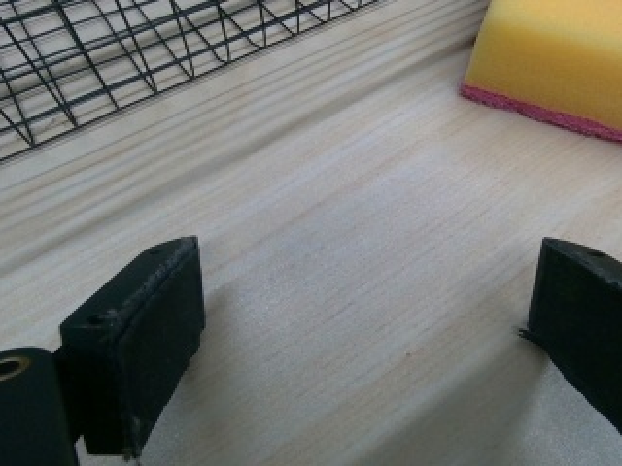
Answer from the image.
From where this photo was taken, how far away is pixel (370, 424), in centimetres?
I'd say 9.4 centimetres.
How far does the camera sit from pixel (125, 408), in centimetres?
It's 6.3 centimetres away.
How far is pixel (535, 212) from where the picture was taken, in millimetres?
I'd say 118 millimetres.
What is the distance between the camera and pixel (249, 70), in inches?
Looks like 5.8 inches.
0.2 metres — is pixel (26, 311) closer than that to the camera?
yes
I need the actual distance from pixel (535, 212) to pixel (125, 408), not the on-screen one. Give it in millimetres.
Close to 111 millimetres.
